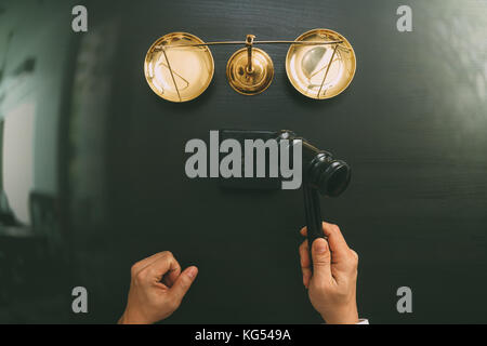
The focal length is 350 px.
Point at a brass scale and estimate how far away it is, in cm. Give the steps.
Position in the image: (250, 66)
Edge pixels: (144, 68), (354, 64)
Size in pixels = sqrt((354 - 144)^2 + (68 - 64)^2) = 210 px
Actual size ≈ 31.1 cm
Depth = focal length * actual size / size in pixels = 350 * 31.1 / 210 = 51.8 cm
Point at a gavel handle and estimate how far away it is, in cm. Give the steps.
Position in the image: (313, 215)
Edge pixels: (306, 184), (310, 256)
Size in pixels = sqrt((310 - 306)^2 + (256 - 184)^2) = 72 px
Actual size ≈ 10.0 cm
Depth = focal length * actual size / size in pixels = 350 * 10.0 / 72 = 48.6 cm
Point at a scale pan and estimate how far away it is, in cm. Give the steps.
Position in the image: (179, 67)
Edge pixels: (144, 68), (213, 65)
Size in pixels = sqrt((213 - 144)^2 + (68 - 65)^2) = 69 px
Actual size ≈ 10.3 cm
Depth = focal length * actual size / size in pixels = 350 * 10.3 / 69 = 52.2 cm
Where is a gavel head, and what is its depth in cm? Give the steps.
Position in the image: (320, 168)
Edge pixels: (283, 130), (343, 190)
Size in pixels = sqrt((343 - 283)^2 + (190 - 130)^2) = 85 px
Actual size ≈ 10.7 cm
Depth = focal length * actual size / size in pixels = 350 * 10.7 / 85 = 44.1 cm
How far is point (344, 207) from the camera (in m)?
0.54
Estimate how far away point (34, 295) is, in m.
0.54
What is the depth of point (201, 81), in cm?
51.5
